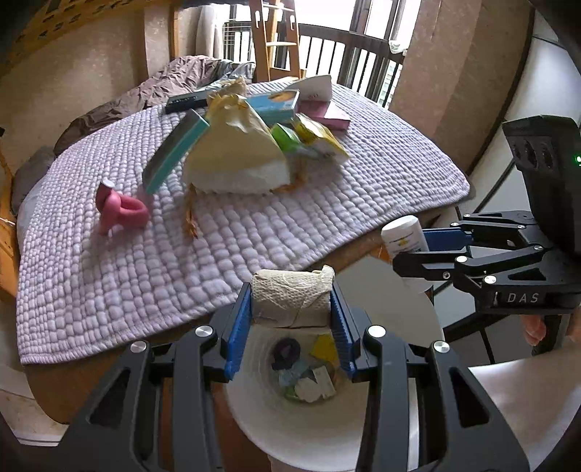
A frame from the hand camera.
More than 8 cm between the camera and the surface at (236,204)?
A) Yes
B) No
A
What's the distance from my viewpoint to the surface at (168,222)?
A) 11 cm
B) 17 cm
B
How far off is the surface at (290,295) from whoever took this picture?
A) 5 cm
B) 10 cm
B
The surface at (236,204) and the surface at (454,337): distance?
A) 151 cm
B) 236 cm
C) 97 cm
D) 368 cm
C
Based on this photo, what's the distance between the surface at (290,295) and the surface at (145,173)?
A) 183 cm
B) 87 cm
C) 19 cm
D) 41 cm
C
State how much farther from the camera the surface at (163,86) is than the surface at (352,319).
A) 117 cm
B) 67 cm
A
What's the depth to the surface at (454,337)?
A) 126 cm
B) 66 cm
B
